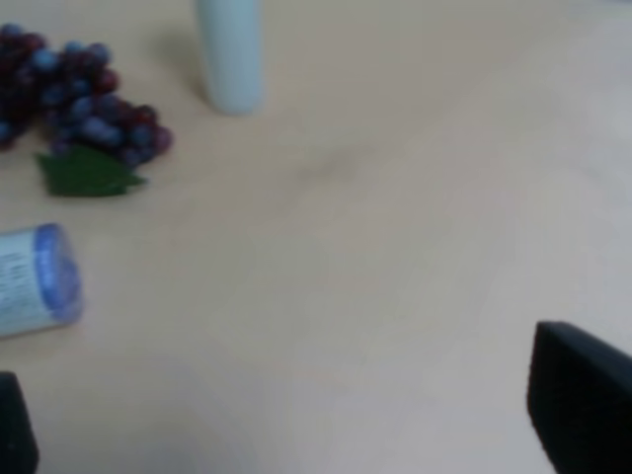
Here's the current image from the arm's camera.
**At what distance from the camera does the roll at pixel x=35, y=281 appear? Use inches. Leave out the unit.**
10.8

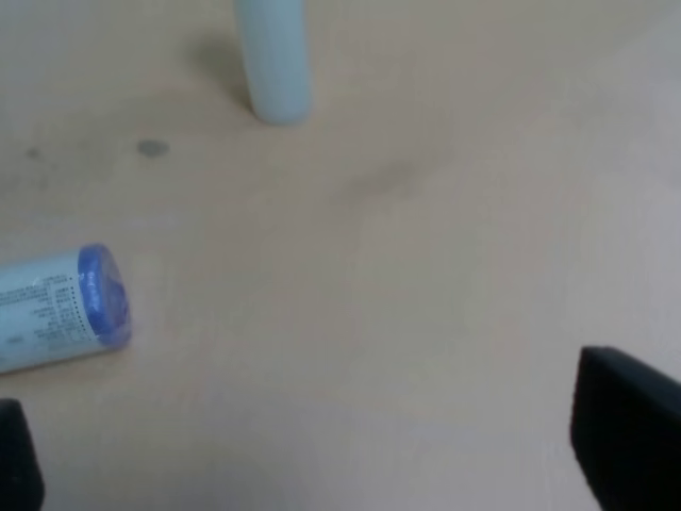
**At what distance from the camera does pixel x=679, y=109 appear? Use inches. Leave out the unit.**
15.1

